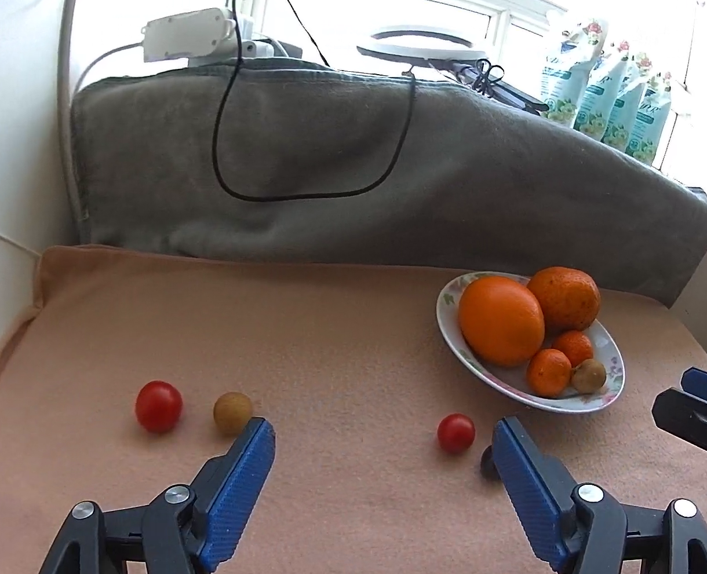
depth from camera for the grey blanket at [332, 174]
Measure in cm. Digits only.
30.1

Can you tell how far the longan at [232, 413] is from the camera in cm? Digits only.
19.3

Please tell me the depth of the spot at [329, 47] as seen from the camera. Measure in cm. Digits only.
55.5

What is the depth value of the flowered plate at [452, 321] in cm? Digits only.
28.0

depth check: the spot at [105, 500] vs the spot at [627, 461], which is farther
spot at [627, 461]

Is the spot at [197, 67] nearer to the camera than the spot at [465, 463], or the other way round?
spot at [465, 463]

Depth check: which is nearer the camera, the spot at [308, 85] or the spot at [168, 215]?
spot at [308, 85]

